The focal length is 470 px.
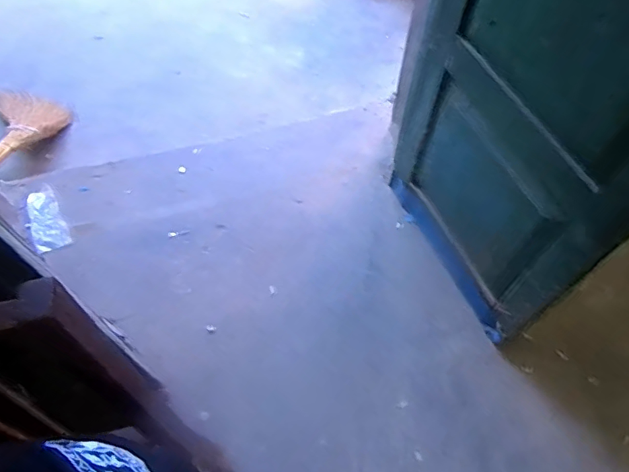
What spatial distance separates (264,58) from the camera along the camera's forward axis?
7.008 feet

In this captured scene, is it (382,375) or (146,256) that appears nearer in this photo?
(382,375)

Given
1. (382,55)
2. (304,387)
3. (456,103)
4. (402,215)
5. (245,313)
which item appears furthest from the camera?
(382,55)

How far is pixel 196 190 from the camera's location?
144.0 centimetres

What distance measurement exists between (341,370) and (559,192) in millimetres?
617

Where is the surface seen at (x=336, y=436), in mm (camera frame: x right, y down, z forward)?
(49, 451, 1065)

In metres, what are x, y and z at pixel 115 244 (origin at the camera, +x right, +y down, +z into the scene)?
(-0.560, 0.025, 1.318)

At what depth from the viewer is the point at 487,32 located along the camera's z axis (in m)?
0.826

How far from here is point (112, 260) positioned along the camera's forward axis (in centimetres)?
129.8

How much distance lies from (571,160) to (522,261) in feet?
0.949

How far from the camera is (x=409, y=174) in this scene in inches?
51.10

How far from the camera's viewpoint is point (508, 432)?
1099 millimetres

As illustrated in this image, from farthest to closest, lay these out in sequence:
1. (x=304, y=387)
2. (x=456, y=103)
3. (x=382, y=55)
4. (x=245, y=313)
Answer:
1. (x=382, y=55)
2. (x=245, y=313)
3. (x=304, y=387)
4. (x=456, y=103)

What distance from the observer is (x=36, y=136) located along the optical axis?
166.8cm

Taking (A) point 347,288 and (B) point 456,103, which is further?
(A) point 347,288

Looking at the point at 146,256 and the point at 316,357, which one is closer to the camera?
the point at 316,357

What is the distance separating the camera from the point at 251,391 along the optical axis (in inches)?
43.62

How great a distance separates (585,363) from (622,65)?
2.452 ft

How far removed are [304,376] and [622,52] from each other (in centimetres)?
87.3

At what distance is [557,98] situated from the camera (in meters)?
0.769

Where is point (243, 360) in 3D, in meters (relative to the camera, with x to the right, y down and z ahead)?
(-0.176, 0.307, 1.161)

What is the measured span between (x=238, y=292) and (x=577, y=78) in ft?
2.964

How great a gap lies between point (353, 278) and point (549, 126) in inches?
25.42
